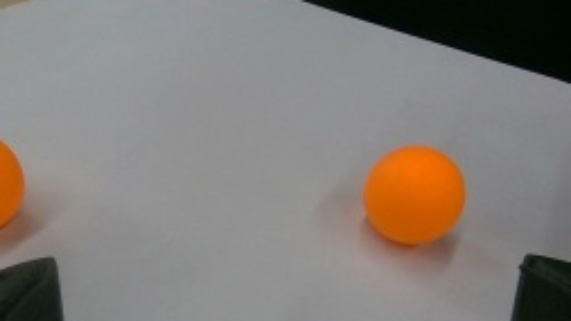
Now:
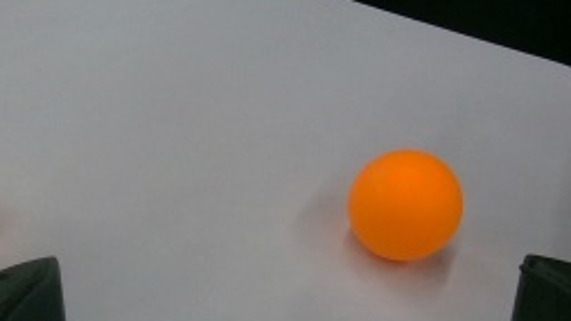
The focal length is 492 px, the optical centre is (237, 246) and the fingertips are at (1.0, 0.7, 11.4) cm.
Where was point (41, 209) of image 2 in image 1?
[91, 194]
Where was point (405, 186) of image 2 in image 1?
[414, 178]
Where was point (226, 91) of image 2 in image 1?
[252, 97]
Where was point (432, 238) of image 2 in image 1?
[438, 224]
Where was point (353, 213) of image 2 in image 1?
[368, 202]
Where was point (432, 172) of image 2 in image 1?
[439, 166]
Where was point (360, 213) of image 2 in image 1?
[375, 201]
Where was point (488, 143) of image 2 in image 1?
[489, 147]
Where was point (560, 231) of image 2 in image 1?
[554, 224]
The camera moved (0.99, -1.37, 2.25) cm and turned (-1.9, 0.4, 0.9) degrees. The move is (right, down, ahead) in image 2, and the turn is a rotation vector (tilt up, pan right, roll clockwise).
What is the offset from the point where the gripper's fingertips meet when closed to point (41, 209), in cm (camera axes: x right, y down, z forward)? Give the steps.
Same point in image 1: (91, 194)
Lens distortion: small
Without the rotation = (91, 194) rotated by (1.9, -0.4, -0.9) degrees = (86, 180)
Parallax in x = 86 − 41 = 45 px
Pixels from centre = 86 − 237 = -151 px
Depth = (focal length × move right − pixels from centre × move ahead) ÷ parallax = (492 × 0.99 − (-151) × 2.25) ÷ 45 = (487.08 − (-339.75)) ÷ 45 = 826.83 ÷ 45 = 18.4 cm
Right of the camera = (x − centre x) × depth ÷ focal length = (41 − 237) × 18.4 ÷ 492 = -7.3 cm
Down from the camera = (y − centre y) × depth ÷ focal length = (209 − 246) × 18.4 ÷ 492 = -1.4 cm
Offset = (right, down, depth) − fingertips = (-7.3, -1.4, 18.4) − (1.0, 0.7, 11.4) = (-8.3, -2.1, 7.0) cm
Between the fingers? no
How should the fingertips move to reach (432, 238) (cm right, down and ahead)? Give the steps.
Same point in image 1: (438, 224)
Lens distortion: small
Without the rotation = (438, 224) rotated by (1.9, -0.4, -0.9) degrees = (434, 205)
Parallax in y = 205 − 238 = -33 px
Pixels from centre = 205 − 246 = -41 px
Depth = (focal length × move down − pixels from centre × move ahead) ÷ parallax = (492 × (-1.37) − (-41) × 2.25) ÷ (-33) = (-674.04 − (-92.25)) ÷ (-33) = -581.79 ÷ (-33) = 17.6 cm
Right of the camera = (x − centre x) × depth ÷ focal length = (432 − 237) × 17.6 ÷ 492 = 7.0 cm
Down from the camera = (y − centre y) × depth ÷ focal length = (238 − 246) × 17.6 ÷ 492 = -0.3 cm
Offset = (right, down, depth) − fingertips = (7.0, -0.3, 17.6) − (1.0, 0.7, 11.4) = (6.0, -1.0, 6.2) cm
Between the fingers? no
